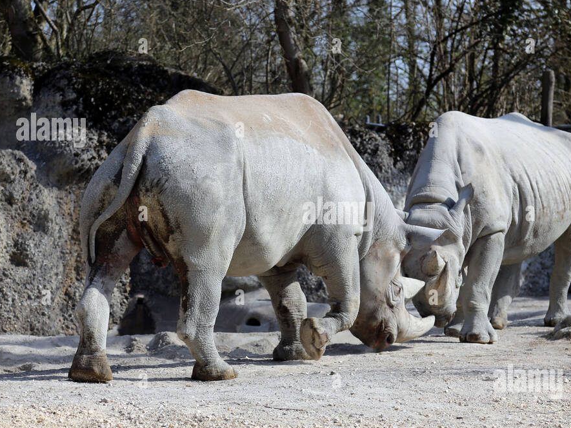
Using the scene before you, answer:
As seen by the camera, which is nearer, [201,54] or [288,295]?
[288,295]

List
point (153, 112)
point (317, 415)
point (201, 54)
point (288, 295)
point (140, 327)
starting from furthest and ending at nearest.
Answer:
point (201, 54)
point (140, 327)
point (288, 295)
point (153, 112)
point (317, 415)

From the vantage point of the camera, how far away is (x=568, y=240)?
938 cm

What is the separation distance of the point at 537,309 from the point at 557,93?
506 cm

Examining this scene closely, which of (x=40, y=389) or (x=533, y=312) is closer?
(x=40, y=389)

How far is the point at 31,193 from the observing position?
8587 mm

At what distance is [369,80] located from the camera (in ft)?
45.9

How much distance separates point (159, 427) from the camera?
13.5ft

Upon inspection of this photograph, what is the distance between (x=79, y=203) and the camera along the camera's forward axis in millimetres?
8996

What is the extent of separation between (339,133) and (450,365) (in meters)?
1.78

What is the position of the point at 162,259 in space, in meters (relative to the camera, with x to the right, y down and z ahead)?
(-0.71, 0.27, 5.53)

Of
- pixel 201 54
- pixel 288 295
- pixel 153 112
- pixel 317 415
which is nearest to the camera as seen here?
pixel 317 415

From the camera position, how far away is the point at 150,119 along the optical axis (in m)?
5.41

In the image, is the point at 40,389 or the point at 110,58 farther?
the point at 110,58

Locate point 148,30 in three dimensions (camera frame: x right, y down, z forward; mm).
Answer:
(-1840, -2475, 12903)

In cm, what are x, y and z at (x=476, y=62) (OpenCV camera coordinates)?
(282, -225, 1384)

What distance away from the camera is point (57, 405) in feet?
14.7

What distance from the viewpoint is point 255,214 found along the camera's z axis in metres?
5.58

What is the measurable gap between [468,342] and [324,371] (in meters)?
2.02

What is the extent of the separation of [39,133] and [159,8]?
4244 mm

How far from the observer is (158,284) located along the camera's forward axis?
1035 cm

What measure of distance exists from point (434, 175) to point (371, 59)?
233 inches

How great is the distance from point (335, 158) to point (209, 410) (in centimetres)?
237
